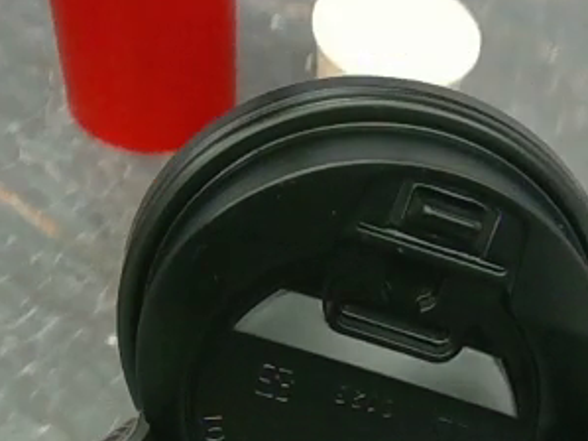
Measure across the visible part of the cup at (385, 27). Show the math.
True size ~ 8.8 cm
Edge pixels: (314, 21), (481, 36)
Size in the image = sqrt((481 - 314)**2 + (36 - 21)**2) = 168 px
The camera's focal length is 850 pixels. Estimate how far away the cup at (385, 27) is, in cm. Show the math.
Depth = focal length * true size / size in the image = 850 * 8.8 / 168 = 44.5 cm
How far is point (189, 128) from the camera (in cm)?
51.8
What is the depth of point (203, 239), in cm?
12.4
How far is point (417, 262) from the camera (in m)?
0.127
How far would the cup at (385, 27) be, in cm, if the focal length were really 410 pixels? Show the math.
Depth = focal length * true size / size in the image = 410 * 8.8 / 168 = 21.5 cm
